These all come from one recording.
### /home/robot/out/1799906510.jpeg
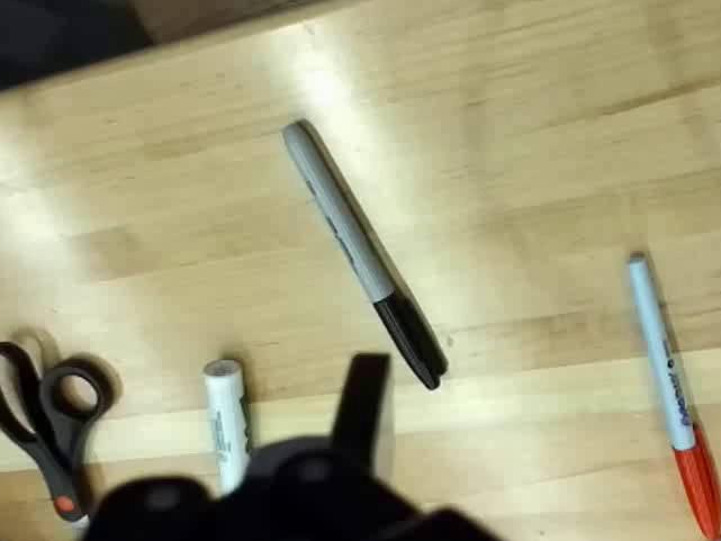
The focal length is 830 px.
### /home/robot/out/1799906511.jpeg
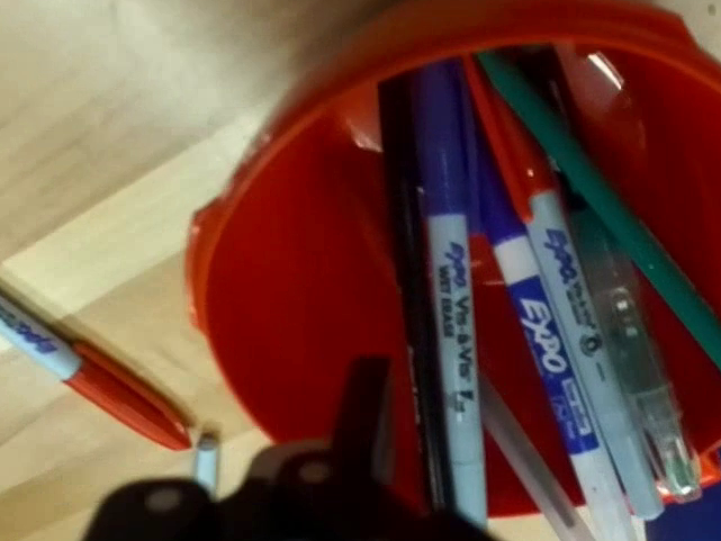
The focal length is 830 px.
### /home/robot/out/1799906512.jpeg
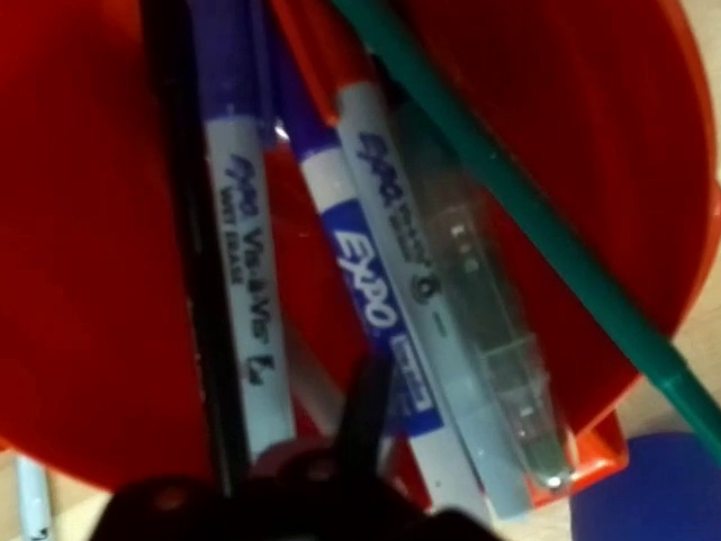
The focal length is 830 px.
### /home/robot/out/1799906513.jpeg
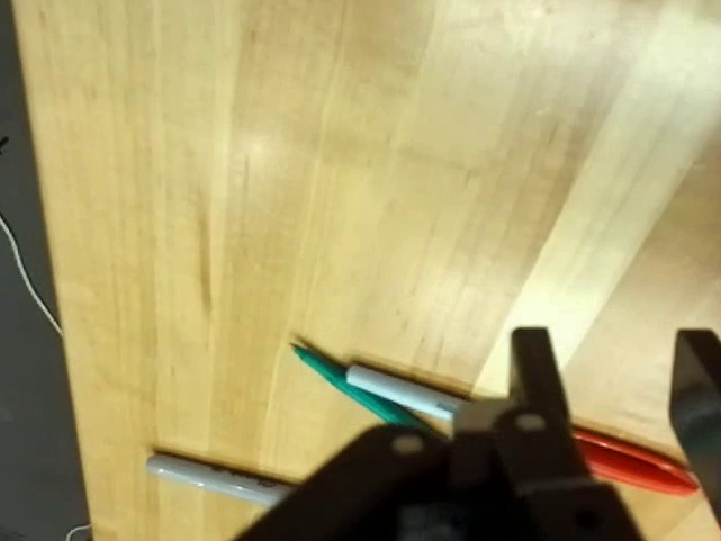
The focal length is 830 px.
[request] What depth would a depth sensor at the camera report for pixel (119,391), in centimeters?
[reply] Approx. 40.8 centimeters
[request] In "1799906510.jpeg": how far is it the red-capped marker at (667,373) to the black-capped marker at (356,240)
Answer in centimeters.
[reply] Approx. 14.9 centimeters
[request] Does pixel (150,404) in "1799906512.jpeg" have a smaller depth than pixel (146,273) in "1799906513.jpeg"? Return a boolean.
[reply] True
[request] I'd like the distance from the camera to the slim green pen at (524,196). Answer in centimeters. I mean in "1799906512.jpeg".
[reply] Approx. 14.3 centimeters
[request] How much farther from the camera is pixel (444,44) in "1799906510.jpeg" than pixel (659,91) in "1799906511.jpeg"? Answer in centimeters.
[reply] 12.4 centimeters
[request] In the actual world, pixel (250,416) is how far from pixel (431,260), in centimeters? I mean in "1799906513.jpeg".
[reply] Approx. 14.7 centimeters
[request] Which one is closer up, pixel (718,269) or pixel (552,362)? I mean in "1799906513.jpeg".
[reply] Pixel (552,362)
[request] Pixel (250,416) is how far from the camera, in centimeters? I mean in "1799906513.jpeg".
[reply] Approx. 38.5 centimeters
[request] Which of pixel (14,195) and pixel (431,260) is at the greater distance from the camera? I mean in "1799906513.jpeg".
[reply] Pixel (14,195)
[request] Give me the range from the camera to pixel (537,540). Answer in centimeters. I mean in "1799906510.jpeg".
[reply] Approx. 40.8 centimeters
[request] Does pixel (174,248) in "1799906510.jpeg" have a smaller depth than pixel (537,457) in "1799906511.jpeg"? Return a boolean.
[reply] False
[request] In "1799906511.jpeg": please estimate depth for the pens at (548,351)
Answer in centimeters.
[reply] Approx. 21.0 centimeters
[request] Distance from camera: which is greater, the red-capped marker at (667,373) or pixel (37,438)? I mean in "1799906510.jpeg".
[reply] Pixel (37,438)
